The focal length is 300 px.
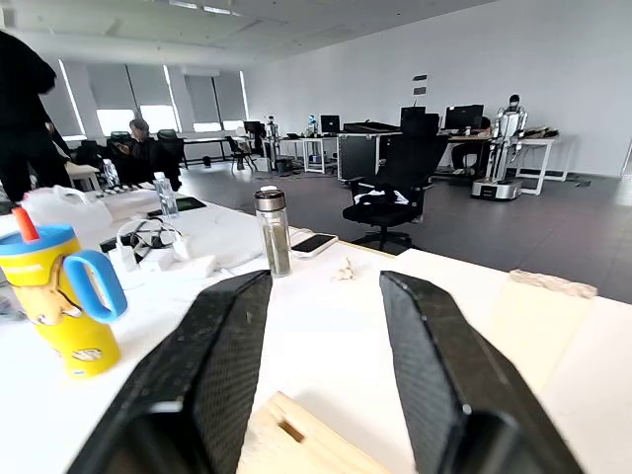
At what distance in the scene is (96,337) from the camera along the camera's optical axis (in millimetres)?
345

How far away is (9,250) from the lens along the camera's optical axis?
10.74 inches

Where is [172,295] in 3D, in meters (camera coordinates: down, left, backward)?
(0.064, 0.257, -0.512)

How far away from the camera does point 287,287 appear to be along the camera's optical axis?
1.711ft

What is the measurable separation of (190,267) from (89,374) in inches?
9.72

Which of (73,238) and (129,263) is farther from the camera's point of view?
(129,263)

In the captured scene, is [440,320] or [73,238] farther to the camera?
[73,238]

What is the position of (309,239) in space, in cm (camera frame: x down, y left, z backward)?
(-4.4, 3.0, -70.3)

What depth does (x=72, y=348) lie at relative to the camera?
1.084 ft

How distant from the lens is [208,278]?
0.561 meters

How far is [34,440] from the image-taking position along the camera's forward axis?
0.290 m

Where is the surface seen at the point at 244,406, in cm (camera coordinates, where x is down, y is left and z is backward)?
(3.6, 1.9, -7.2)

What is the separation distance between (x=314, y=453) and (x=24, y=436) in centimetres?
30.5

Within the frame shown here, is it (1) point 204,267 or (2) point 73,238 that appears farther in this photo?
(1) point 204,267

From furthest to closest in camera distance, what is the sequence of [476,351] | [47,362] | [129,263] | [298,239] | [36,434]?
[298,239]
[129,263]
[47,362]
[36,434]
[476,351]

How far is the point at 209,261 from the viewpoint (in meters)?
0.583

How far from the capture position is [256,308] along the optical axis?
0.081m

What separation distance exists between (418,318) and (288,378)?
0.314 metres

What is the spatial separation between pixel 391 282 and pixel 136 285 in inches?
23.17

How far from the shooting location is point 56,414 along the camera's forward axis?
0.317 meters

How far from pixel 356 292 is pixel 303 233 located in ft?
0.933

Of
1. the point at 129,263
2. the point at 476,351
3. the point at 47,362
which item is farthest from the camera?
the point at 129,263

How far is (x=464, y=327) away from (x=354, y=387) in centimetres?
29.8
